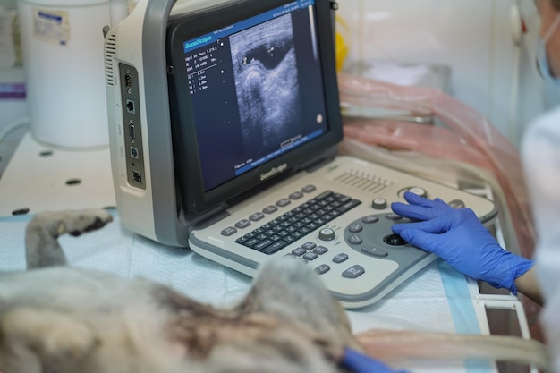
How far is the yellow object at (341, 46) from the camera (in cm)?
215.6
